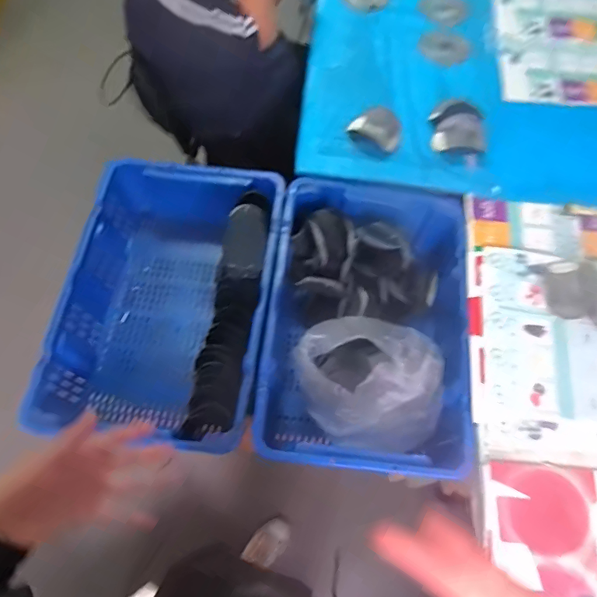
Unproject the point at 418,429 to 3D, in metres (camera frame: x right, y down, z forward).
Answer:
(0.254, 0.277, 0.938)

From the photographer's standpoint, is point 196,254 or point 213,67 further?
point 213,67

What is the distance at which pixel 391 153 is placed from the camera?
3.957 ft

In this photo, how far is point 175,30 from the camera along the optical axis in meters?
1.31

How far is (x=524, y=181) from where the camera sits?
3.941ft

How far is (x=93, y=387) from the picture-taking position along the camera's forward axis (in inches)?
42.74

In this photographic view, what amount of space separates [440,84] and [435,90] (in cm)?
3.0

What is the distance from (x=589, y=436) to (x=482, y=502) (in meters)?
0.26

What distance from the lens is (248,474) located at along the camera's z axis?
6.581 ft

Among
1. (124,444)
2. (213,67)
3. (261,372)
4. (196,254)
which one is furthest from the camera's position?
(213,67)

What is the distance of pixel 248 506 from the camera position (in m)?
1.98

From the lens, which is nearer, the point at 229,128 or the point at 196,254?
the point at 196,254

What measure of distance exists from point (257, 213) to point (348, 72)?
1.807 feet

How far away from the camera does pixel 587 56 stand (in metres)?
1.40

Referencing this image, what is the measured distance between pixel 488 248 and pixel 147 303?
0.85 m

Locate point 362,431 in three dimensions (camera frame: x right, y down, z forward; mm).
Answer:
(135, 283, 943)

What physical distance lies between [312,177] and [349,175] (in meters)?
0.10

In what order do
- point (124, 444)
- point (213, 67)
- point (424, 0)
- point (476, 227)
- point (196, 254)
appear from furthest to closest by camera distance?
point (424, 0), point (213, 67), point (196, 254), point (476, 227), point (124, 444)

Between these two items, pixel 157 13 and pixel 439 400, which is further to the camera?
pixel 157 13

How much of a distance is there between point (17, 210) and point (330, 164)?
0.86 m

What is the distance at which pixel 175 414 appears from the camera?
3.495 feet

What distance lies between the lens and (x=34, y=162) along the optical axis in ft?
4.16

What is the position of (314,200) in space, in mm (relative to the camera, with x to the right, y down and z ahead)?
(40, -232, 1131)
